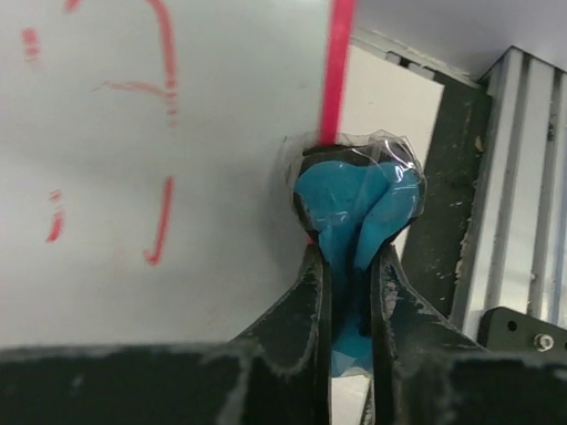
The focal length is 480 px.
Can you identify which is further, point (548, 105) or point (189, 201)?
point (548, 105)

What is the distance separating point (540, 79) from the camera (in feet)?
1.148

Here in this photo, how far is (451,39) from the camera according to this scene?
0.368 m

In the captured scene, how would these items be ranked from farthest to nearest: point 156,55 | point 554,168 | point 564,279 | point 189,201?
point 554,168
point 564,279
point 189,201
point 156,55

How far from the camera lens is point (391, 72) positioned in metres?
0.331

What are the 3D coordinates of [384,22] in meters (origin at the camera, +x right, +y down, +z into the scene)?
(0.082, -0.155, 0.376)

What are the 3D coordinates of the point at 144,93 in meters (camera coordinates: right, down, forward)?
(-0.030, -0.027, 0.112)

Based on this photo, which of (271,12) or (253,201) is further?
(253,201)

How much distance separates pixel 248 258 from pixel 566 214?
26.0cm

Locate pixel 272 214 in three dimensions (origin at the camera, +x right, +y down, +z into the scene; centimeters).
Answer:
(-0.3, 0.0, 14.5)

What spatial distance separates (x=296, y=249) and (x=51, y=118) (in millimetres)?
76

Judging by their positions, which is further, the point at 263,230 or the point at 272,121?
the point at 263,230

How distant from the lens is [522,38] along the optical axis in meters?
0.346

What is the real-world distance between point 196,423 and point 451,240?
0.299 m

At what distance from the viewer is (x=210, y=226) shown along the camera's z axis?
14.1 cm

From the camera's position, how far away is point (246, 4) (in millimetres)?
107

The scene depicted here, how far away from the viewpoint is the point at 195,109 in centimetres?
11.8

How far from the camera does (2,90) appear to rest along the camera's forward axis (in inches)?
4.12

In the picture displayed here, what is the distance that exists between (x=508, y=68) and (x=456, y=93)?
47 millimetres

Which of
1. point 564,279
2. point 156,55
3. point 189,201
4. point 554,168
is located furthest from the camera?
point 554,168

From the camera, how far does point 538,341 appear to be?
0.872 feet

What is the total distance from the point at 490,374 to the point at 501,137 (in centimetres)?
33.5

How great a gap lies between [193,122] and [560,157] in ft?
1.013
